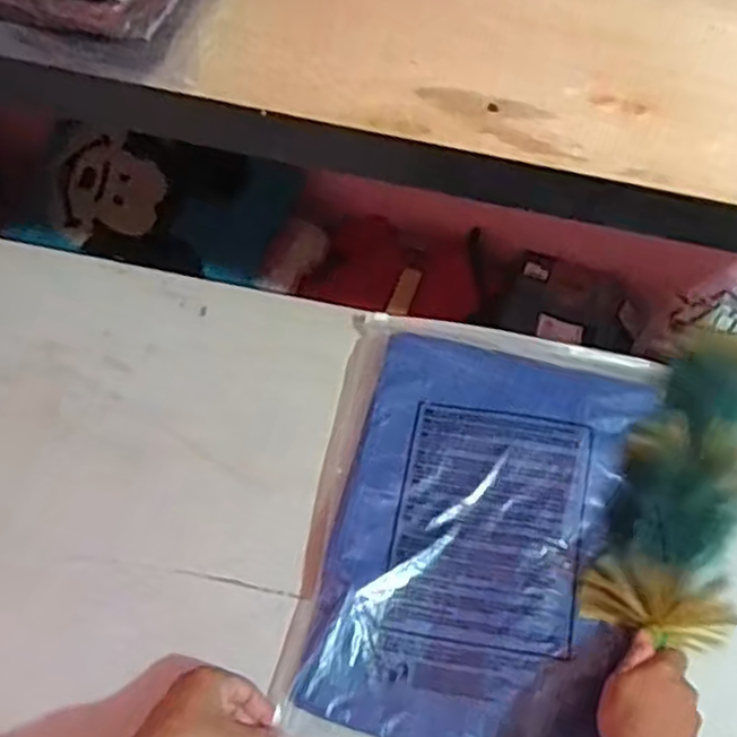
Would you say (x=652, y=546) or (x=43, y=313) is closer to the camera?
(x=652, y=546)

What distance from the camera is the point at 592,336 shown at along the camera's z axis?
1281mm

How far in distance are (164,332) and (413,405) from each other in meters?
0.26

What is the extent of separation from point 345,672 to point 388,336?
304mm

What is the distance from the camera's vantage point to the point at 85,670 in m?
0.63

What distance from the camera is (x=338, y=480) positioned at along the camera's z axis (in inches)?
27.32

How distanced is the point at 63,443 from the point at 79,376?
6.6 cm

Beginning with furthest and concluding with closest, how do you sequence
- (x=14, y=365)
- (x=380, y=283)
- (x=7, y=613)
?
(x=380, y=283)
(x=14, y=365)
(x=7, y=613)

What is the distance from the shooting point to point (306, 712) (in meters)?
0.60

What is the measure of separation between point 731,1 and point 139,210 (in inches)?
31.30

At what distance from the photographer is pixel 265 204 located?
119.9cm

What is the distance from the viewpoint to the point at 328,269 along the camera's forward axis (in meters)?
1.27

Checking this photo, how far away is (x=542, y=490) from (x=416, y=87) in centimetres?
36.9

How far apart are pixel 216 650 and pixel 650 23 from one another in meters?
0.69

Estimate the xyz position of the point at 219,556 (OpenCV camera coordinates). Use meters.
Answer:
(-0.126, 0.161, 0.681)

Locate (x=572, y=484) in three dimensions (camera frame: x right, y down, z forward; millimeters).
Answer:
(175, 99, 668)

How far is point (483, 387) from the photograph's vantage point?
2.324 feet

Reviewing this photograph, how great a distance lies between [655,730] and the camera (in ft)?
1.64

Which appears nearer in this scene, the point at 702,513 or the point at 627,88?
the point at 702,513

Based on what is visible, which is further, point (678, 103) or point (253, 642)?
point (678, 103)

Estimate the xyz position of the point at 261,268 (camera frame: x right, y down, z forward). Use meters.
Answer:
(-0.160, -0.150, 1.246)

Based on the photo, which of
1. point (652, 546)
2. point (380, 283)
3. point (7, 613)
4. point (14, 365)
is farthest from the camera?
point (380, 283)

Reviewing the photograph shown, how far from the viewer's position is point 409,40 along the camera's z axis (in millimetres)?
766
